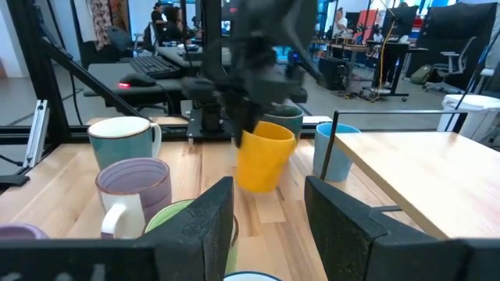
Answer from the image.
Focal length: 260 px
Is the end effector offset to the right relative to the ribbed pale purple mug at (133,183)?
yes
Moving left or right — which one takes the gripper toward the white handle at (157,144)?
left
